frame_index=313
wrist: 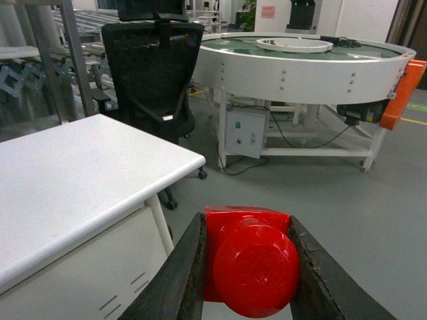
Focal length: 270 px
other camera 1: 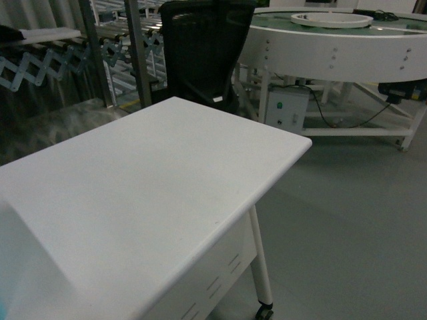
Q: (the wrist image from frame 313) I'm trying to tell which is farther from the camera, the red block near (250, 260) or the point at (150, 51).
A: The point at (150, 51)
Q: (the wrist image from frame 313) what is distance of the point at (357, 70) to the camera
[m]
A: 1.479 metres
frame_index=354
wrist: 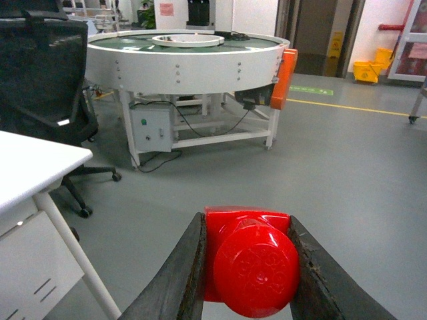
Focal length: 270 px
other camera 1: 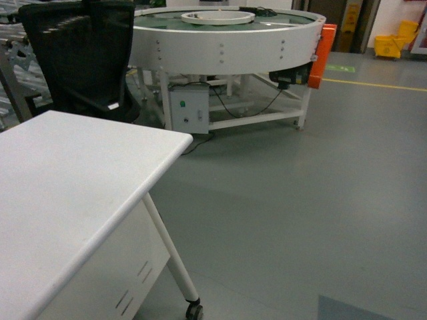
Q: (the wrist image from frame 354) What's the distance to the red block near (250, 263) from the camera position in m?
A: 0.075 metres
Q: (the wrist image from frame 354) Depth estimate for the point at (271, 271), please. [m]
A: 0.074 metres
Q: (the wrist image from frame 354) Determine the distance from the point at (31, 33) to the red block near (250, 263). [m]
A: 1.420 metres
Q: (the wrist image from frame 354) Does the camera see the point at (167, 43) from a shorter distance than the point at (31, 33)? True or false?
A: False
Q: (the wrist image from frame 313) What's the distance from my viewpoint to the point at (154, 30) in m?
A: 1.175 metres
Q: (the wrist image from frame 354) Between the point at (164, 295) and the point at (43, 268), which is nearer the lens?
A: The point at (164, 295)
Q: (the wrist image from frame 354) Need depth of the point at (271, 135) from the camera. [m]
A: 2.288 metres
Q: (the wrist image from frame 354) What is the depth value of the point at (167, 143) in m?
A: 1.887 metres
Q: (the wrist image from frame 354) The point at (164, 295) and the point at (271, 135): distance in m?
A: 2.295 metres
